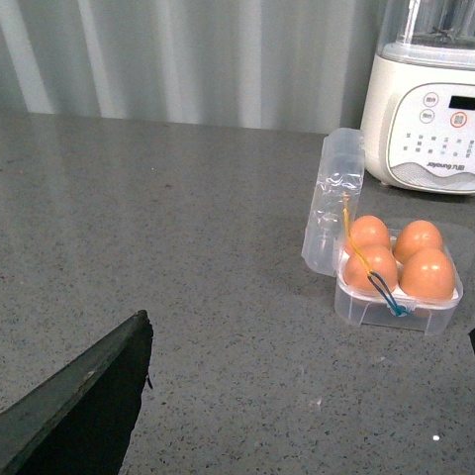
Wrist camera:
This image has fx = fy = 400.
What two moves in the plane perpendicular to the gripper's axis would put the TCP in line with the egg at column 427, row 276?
11 cm to the right; 11 cm down.

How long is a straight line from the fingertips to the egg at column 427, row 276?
~23 cm.

